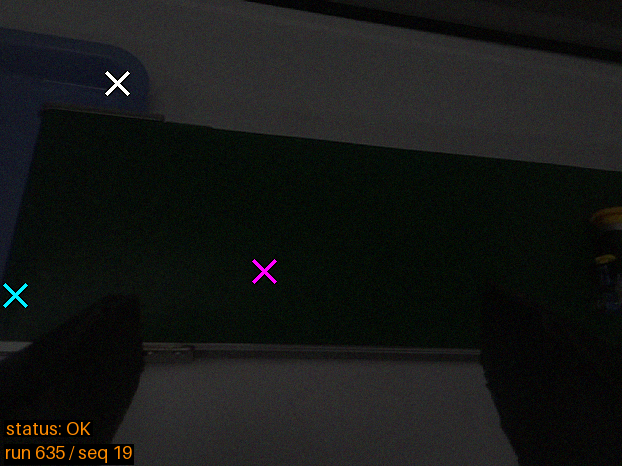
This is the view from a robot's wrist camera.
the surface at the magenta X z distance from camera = 31.0 cm
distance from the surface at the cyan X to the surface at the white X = 19.8 cm
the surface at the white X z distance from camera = 39.3 cm
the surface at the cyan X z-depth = 27.2 cm
